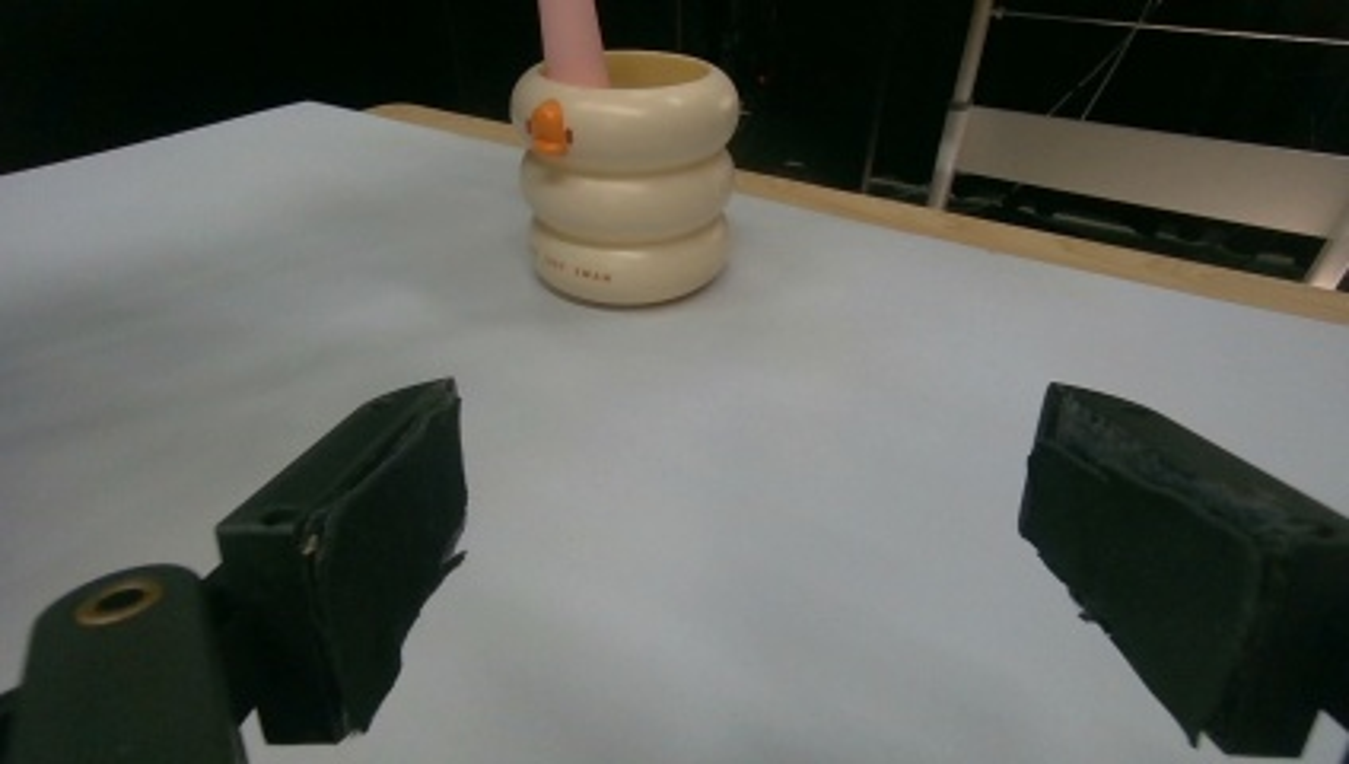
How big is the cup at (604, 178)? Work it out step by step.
True size ≈ 9.6 cm
Endpoints: (520, 178), (733, 178)
Apparent size = 733 - 520 = 213 px
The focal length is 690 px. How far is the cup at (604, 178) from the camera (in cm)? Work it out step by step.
Distance = focal length · true size / apparent size = 690 · 9.6 / 213 = 31.1 cm
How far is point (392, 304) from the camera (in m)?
0.332
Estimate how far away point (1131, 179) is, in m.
1.460
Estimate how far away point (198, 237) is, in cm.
39.1
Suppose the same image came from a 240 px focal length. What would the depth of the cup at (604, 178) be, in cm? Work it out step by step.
Distance = focal length · true size / apparent size = 240 · 9.6 / 213 = 10.8 cm
